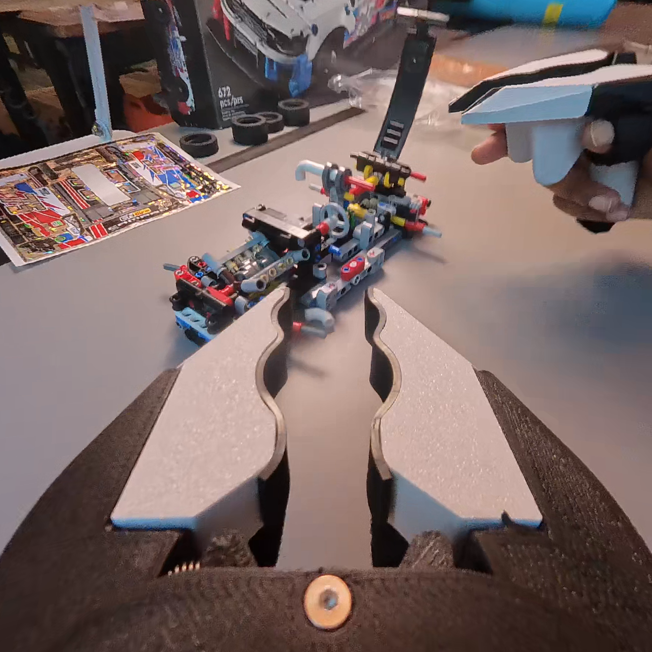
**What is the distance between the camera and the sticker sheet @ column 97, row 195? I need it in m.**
I'd estimate 0.38 m.

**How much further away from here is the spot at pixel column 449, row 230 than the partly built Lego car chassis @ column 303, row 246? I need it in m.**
0.10 m.

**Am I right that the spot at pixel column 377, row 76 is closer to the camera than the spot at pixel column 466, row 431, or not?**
no

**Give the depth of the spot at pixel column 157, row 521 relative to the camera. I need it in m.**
It's about 0.06 m away.

